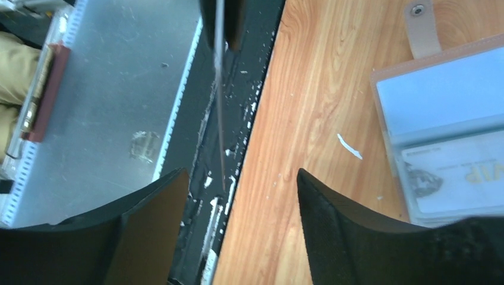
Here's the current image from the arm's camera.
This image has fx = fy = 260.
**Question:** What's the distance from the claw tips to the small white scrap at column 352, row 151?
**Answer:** 0.148 meters

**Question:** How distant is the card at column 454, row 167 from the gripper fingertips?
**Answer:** 0.175 meters

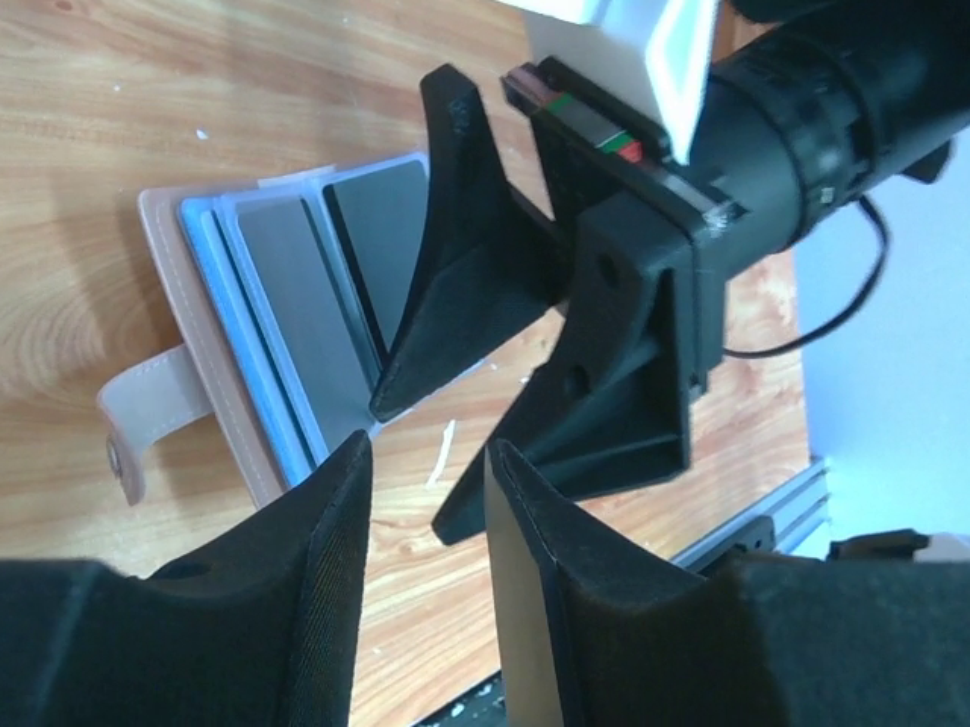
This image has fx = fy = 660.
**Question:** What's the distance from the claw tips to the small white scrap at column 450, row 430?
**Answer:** 0.151 meters

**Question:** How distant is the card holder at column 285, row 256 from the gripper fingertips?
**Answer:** 0.097 meters

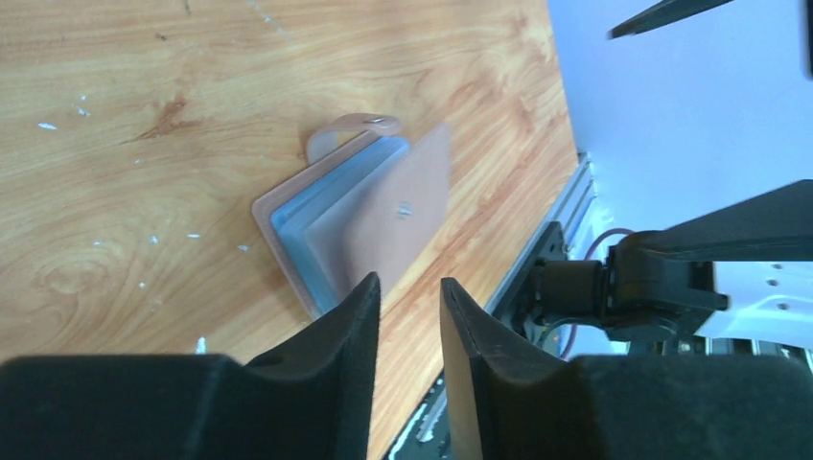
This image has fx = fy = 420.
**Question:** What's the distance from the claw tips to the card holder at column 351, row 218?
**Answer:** 0.059 meters

